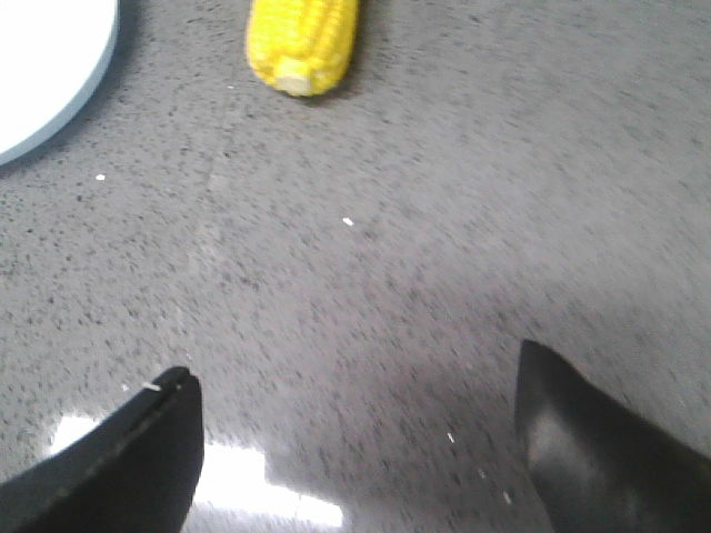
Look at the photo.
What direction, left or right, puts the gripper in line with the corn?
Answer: Confirmed: left.
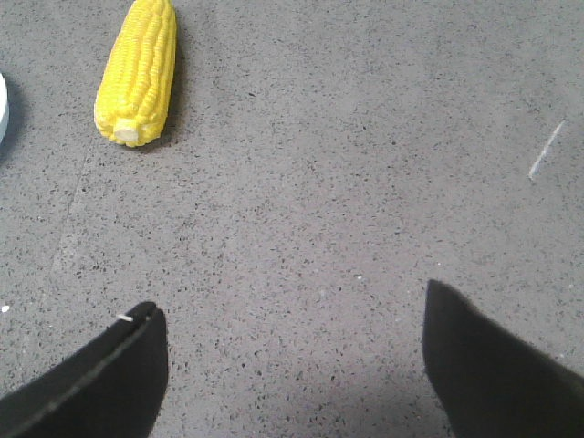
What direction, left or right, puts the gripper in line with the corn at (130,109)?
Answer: Confirmed: left.
